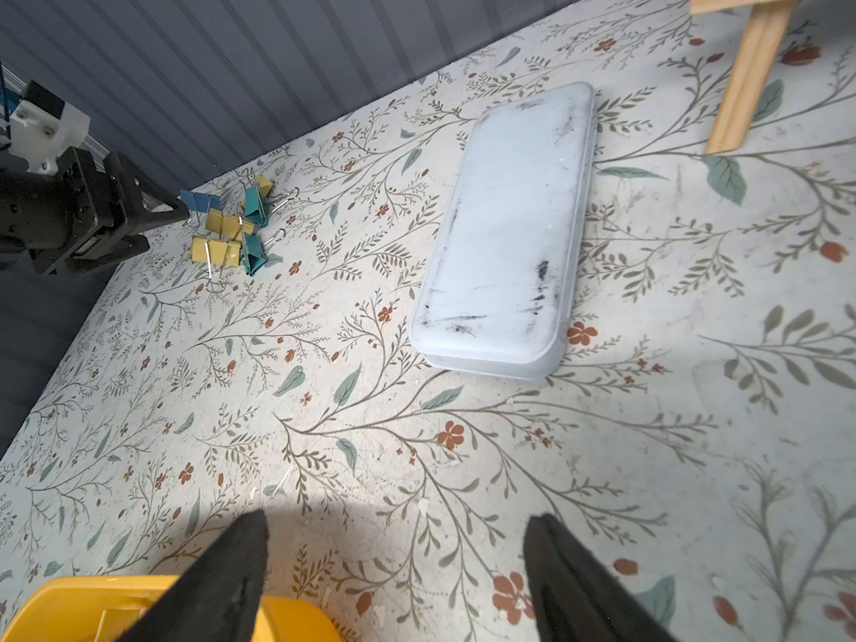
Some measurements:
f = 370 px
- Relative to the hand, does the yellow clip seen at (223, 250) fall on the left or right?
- To line up with the yellow clip seen at (223, 250), the gripper must shift left.
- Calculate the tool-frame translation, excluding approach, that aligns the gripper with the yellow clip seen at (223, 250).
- The alignment correction needed for the yellow clip seen at (223, 250) in the gripper frame is 8.2 in to the left and 1.4 in down.
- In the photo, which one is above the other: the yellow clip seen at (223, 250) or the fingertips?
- The yellow clip seen at (223, 250) appears above the fingertips in the photo.
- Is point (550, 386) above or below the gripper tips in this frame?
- Point (550, 386) appears above the gripper tips in the frame.
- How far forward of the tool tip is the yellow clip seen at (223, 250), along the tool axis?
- The approach depth from the fingertips to the yellow clip seen at (223, 250) is about 14.1 in.
